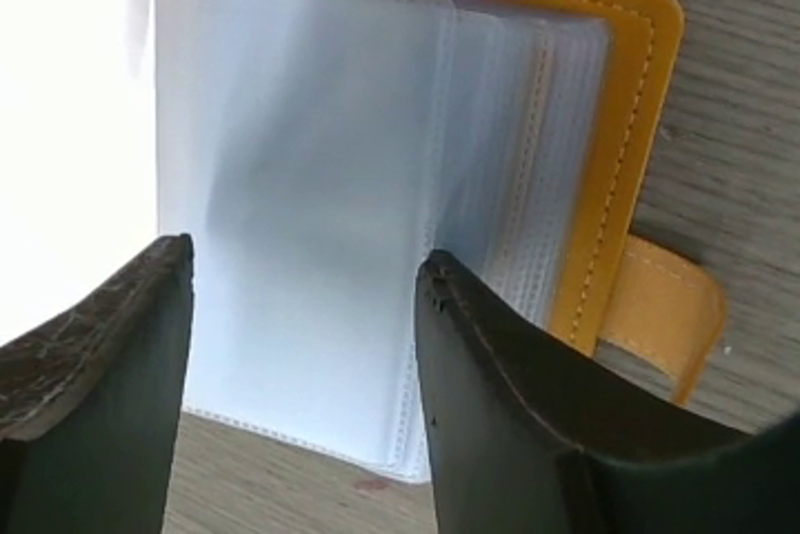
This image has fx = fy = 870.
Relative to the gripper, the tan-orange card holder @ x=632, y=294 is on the right.
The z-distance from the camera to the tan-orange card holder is 15.0 cm.
